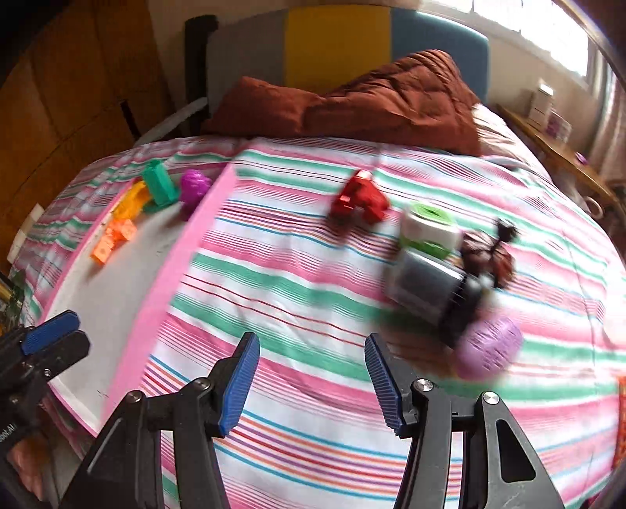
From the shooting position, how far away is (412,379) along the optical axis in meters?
0.079

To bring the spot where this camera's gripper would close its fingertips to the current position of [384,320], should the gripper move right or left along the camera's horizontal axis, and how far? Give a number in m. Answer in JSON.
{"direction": "right", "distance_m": 0.052}

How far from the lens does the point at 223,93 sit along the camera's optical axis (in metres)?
0.754

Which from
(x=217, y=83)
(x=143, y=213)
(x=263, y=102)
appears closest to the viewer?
(x=143, y=213)

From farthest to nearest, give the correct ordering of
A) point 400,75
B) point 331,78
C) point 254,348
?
point 331,78 > point 400,75 > point 254,348

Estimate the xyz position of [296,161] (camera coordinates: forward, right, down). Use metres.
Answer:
(0.296, -0.019, -0.149)

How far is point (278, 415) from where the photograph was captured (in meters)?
0.131

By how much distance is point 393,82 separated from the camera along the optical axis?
1.109ft

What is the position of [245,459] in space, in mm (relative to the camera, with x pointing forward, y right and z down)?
(112, -41, 114)

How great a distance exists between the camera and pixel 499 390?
0.412ft

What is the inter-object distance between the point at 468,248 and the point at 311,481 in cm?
20.4

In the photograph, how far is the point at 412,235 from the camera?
6.63 inches

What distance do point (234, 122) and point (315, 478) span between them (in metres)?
0.461

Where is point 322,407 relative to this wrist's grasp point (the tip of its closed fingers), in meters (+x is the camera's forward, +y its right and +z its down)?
(0.005, 0.006, 0.047)

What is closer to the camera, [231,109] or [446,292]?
[446,292]

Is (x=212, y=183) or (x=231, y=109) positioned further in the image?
(x=231, y=109)

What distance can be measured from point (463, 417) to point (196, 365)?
16.2 centimetres

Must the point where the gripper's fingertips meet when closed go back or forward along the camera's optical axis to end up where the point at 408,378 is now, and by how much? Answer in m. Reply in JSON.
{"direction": "back", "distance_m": 0.049}

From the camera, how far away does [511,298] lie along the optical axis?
6.71 inches

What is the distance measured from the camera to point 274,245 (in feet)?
0.702

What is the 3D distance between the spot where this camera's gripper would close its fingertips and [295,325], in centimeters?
4.1

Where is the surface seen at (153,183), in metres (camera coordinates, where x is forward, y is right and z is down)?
(0.228, -0.189, -0.108)

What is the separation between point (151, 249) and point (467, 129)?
507 mm

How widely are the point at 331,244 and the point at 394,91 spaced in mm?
343

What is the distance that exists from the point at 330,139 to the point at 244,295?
0.920 ft

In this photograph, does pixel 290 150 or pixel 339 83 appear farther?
pixel 339 83

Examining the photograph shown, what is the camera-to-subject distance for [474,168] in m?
0.281
